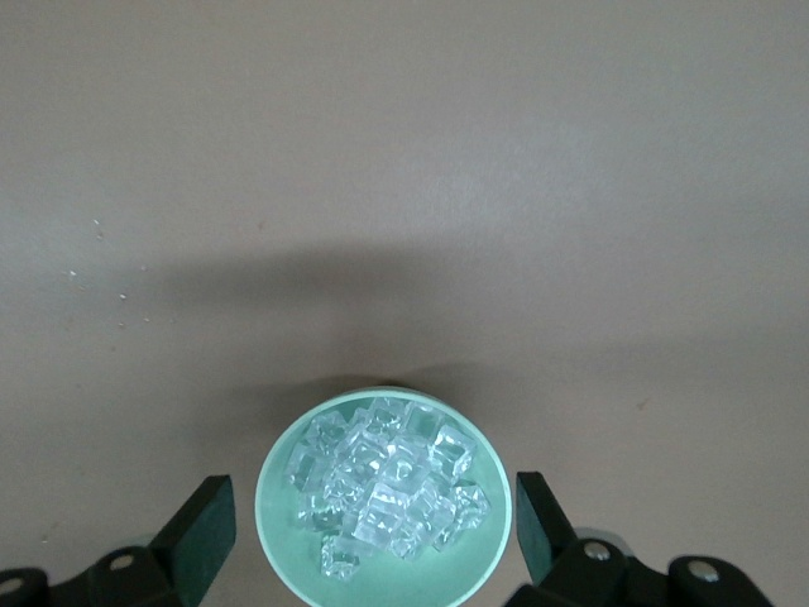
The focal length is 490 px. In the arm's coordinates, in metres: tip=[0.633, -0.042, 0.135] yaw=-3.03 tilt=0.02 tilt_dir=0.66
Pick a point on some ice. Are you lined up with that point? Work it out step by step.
Ice: pixel (386, 488)
Going straight down, the gripper lands at: (391, 375)
Gap right in the picture ≈ -0.003 m
Gap up in the picture ≈ -0.060 m
Picture right, in the arm's axes = (cos(yaw), sin(yaw)) = (cos(-3.03), sin(-3.03)) = (-0.994, -0.111)
Picture up, in the arm's axes = (-sin(yaw), cos(yaw)) = (0.111, -0.994)
Move = gap right × picture right + gap up × picture up = -0.003 × (-0.994, -0.111) + (-0.060) × (0.111, -0.994) = (-0.004, 0.060) m
Goal = tip + move = (0.633, -0.042) + (-0.004, 0.060) = (0.629, 0.018) m
Distance to move = √((-0.004)² + 0.060²) = 0.060 m
Lined up (within 0.02 m)? 0.060 ≥ 0.02, so no
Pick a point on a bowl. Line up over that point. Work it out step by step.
Bowl: pixel (285, 531)
Going straight down, the gripper lands at: (391, 375)
Gap right in the picture ≈ -0.059 m
Gap up in the picture ≈ -0.079 m
Picture right, in the arm's axes = (cos(yaw), sin(yaw)) = (cos(-3.03), sin(-3.03)) = (-0.994, -0.111)
Picture up, in the arm's axes = (-sin(yaw), cos(yaw)) = (0.111, -0.994)
Move = gap right × picture right + gap up × picture up = -0.059 × (-0.994, -0.111) + (-0.079) × (0.111, -0.994) = (0.050, 0.085) m
Goal = tip + move = (0.633, -0.042) + (0.050, 0.085) = (0.683, 0.043) m
Distance to move = √(0.050² + 0.085²) = 0.099 m
Lined up to begin with (within 0.02 m)? 0.099 ≥ 0.02, so no
